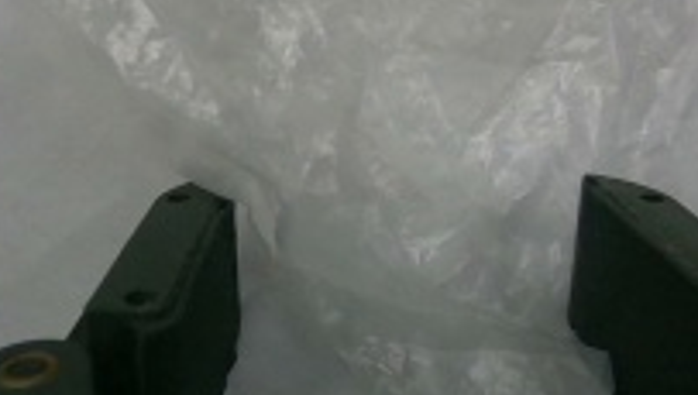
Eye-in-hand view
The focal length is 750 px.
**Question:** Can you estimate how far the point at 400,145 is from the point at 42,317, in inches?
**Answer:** Approximately 2.2 in.

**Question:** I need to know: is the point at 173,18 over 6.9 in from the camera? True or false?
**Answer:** False

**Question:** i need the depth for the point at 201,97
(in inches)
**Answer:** Its depth is about 3.8 in.

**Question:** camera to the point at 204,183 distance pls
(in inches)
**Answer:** I'd estimate 3.8 in.

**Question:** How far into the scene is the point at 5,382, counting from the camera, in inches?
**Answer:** The depth is 2.4 in.

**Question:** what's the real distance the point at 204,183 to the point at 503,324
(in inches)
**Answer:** My estimate is 1.6 in.

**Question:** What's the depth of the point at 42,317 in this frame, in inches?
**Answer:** I'd say 4.1 in.

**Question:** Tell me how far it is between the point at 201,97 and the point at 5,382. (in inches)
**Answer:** approx 1.8 in

